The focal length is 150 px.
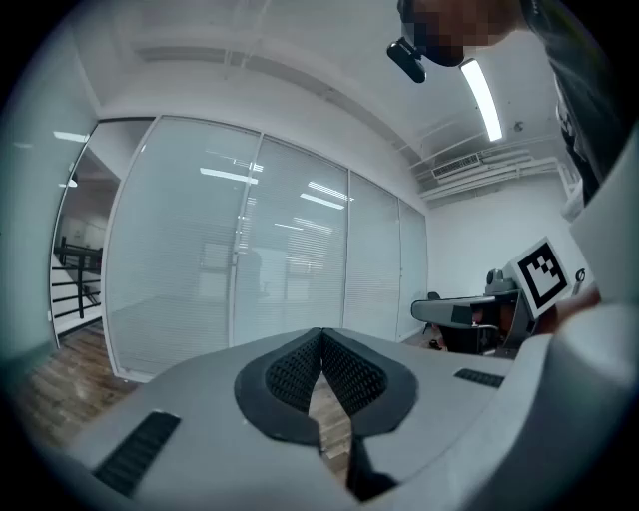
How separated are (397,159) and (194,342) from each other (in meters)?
4.074

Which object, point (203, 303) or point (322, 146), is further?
point (322, 146)

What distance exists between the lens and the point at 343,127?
1.862m

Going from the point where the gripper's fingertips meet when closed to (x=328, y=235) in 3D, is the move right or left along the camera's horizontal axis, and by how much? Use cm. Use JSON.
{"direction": "right", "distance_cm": 7.7}

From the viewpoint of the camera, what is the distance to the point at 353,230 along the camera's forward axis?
1.760 m

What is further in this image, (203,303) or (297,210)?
(297,210)

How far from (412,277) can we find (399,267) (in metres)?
0.491

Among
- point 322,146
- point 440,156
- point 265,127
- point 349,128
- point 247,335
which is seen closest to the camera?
point 247,335

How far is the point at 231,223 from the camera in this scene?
3.595 feet

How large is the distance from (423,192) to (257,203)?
11.357ft

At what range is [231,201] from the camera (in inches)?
43.36

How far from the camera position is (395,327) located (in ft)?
6.839

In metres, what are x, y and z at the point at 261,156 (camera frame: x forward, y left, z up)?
(1.250, 0.581, 0.968)

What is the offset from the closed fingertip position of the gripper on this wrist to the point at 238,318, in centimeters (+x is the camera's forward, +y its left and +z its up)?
(96.1, 67.4, -45.6)

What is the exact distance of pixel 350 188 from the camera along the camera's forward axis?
70.94 inches

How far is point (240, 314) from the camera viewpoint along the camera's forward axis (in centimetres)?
108.2

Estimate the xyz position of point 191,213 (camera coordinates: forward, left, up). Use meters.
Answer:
(0.930, 1.002, 0.330)

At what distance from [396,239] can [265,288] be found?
2036 mm

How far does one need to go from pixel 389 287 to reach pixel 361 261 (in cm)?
68.7

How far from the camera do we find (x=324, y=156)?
1.609 metres

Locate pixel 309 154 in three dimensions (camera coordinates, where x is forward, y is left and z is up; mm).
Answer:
(1531, 137, 1164)

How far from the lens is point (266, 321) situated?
1186 mm

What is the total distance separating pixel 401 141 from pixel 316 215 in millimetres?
2642

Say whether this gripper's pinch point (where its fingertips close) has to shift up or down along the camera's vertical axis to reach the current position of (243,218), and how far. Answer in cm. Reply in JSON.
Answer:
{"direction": "up", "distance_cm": 36.7}

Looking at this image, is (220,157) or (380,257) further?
(380,257)

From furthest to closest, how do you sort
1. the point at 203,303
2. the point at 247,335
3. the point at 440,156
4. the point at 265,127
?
the point at 440,156 > the point at 265,127 > the point at 247,335 > the point at 203,303

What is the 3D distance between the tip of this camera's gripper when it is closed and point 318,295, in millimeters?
1393
